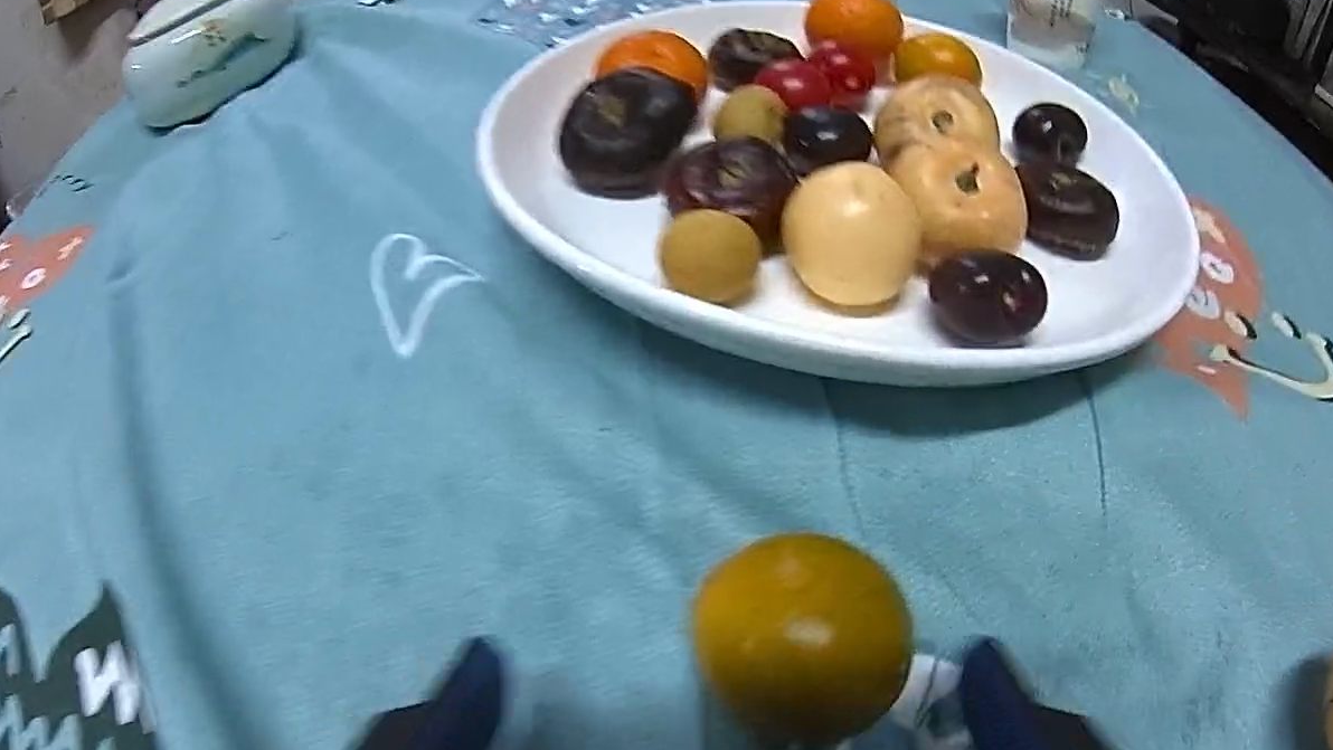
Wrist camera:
- Please say whether the round yellow-green fruit at 800,626 is too wide for gripper fingers that open to 20 mm.
- Yes
- To get to the round yellow-green fruit at 800,626, does the white oval plate at 1086,313 need to travel up or down in the frame?
- Down
- To get to the white oval plate at 1086,313 in this view, which way must the round yellow-green fruit at 800,626 slide, left or right?
- Right
- Suppose the white oval plate at 1086,313 doesn't move. Would the round yellow-green fruit at 800,626 have to travel farther from the camera or closer to the camera to reach it?
- Farther
